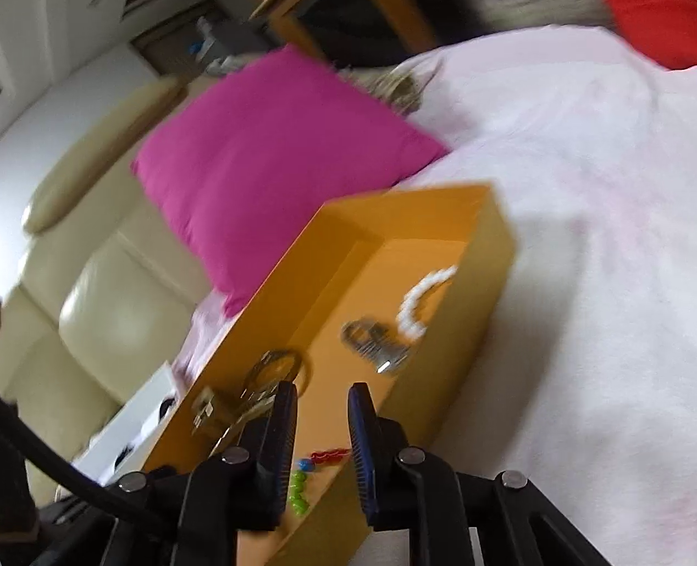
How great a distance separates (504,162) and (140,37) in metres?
5.040

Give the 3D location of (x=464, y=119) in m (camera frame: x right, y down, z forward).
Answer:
(0.188, -0.259, 0.470)

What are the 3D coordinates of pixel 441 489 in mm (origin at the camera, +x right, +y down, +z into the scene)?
(22, 45, 62)

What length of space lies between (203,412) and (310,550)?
0.577 ft

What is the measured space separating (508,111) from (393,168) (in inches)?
8.19

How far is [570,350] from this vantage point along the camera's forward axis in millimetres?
159

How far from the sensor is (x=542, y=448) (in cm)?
13.5

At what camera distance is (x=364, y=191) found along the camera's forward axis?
0.418 meters

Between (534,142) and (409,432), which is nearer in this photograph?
(409,432)

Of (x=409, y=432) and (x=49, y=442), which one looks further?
(x=49, y=442)

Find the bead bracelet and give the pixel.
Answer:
[299,485]

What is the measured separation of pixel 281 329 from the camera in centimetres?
32.6

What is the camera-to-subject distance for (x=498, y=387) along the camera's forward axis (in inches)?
6.80

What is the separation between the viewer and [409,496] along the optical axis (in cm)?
6.6

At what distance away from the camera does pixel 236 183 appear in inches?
15.64

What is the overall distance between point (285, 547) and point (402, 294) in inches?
8.00

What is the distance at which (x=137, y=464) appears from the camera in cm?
30.4

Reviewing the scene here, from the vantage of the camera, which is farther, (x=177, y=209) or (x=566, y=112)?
(x=177, y=209)
